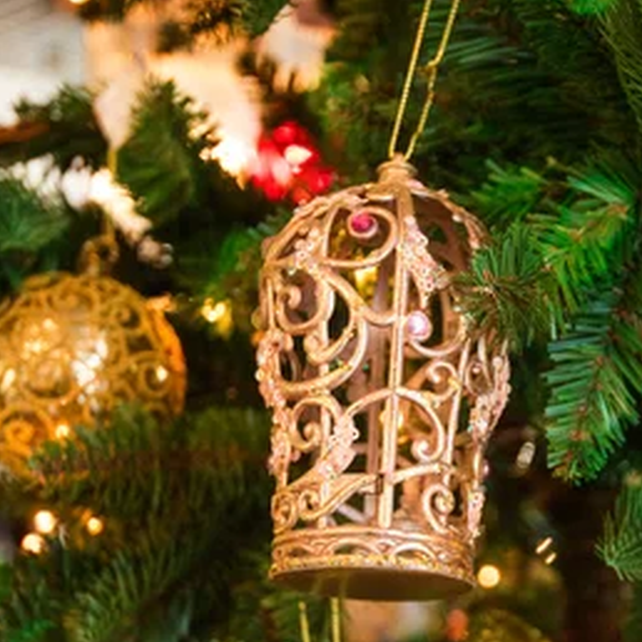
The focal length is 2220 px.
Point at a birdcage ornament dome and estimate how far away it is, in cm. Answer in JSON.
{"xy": [376, 391], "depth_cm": 61.7}
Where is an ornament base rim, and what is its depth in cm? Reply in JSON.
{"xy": [369, 578], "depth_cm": 62.9}
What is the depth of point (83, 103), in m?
0.81
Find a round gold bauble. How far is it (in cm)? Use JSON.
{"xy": [63, 364], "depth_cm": 74.3}
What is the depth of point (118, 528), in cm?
72.2
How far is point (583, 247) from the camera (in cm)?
57.7
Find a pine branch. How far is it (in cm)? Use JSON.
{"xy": [605, 369], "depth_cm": 58.6}
